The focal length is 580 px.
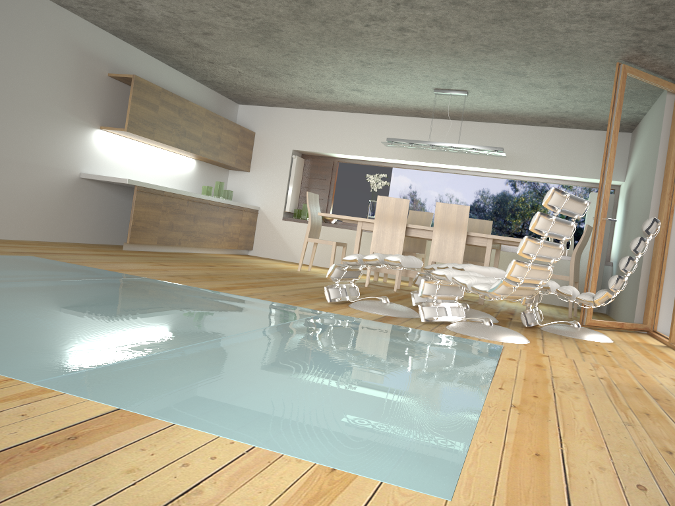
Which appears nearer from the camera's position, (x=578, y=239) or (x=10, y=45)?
(x=10, y=45)

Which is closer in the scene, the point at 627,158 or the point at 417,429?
the point at 417,429

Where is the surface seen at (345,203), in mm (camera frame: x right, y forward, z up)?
(123, 9516, 525)

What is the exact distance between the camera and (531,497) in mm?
1268

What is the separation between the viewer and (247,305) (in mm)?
3610

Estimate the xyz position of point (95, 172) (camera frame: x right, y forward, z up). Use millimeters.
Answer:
(-2832, 6830, 731)

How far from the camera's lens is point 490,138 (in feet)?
27.6

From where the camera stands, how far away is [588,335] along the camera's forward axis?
443cm

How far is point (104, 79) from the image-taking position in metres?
6.76

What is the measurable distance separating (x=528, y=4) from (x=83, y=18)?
4.64m

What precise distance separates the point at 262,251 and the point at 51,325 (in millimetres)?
7208

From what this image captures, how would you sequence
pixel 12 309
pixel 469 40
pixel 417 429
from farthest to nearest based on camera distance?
pixel 469 40 > pixel 12 309 > pixel 417 429

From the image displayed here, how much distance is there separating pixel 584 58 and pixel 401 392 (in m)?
4.50

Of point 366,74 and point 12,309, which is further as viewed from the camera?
point 366,74

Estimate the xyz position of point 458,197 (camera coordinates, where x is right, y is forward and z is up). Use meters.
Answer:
(1.85, 8.95, 0.57)

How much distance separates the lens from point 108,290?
337 cm

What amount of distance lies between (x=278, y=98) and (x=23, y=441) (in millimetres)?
8078

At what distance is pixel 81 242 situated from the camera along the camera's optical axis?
6.77 meters

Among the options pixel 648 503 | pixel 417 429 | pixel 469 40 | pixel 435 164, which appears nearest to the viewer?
pixel 648 503

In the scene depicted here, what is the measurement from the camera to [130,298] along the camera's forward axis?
3.22 meters

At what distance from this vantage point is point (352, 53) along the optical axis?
620cm

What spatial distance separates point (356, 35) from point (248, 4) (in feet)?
3.50

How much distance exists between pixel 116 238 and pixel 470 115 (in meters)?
5.02
